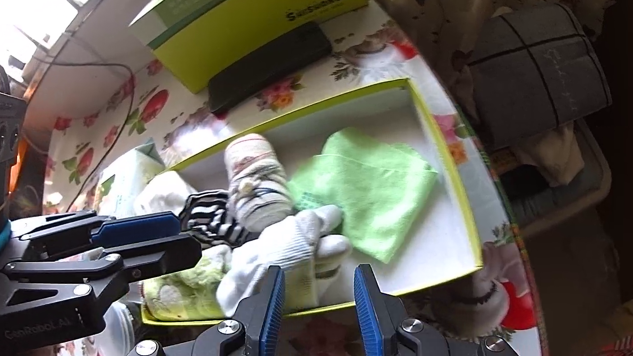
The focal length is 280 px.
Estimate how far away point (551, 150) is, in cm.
36.3
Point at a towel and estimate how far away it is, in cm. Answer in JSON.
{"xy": [381, 185], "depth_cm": 20.3}
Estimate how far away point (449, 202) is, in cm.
18.3
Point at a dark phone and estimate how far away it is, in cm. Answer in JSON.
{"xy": [303, 44], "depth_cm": 28.8}
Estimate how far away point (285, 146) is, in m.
0.249
